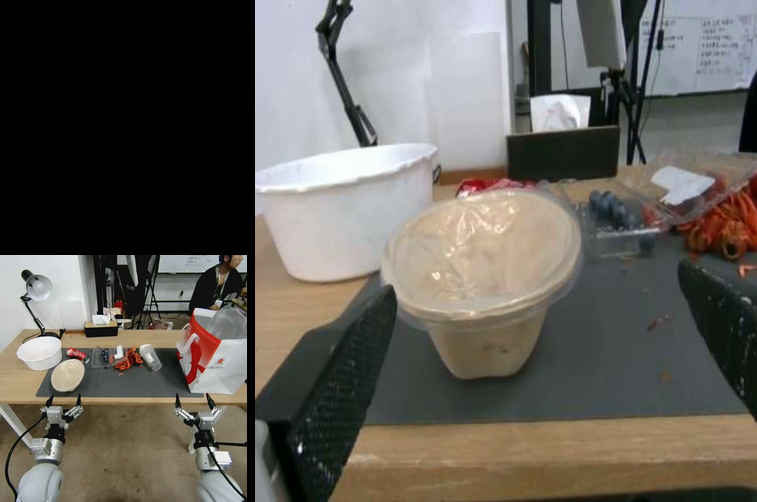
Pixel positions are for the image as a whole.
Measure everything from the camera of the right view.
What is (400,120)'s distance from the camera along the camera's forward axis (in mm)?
777

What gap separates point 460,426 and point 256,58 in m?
0.85

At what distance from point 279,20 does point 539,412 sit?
0.85 metres

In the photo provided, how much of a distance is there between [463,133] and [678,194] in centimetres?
46.2

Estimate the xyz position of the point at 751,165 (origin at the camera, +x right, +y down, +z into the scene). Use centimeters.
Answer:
(27.0, -7.1, 37.0)

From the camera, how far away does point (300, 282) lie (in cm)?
39.2

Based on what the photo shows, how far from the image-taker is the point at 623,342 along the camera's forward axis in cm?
25.6

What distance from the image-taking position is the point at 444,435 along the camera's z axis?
0.20 m

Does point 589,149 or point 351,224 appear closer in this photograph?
point 351,224

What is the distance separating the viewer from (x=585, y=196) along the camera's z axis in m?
0.59

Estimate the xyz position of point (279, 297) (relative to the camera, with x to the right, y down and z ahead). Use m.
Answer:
(-0.246, 0.038, 0.367)

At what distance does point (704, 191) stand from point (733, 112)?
2.82m

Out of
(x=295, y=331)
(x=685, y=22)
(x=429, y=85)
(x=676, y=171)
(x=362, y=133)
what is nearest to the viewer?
(x=295, y=331)

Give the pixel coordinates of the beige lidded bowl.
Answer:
[485,271]

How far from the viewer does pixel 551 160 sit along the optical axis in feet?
2.24

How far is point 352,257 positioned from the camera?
0.37m

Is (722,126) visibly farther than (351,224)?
Yes

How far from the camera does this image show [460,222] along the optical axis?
13.09 inches
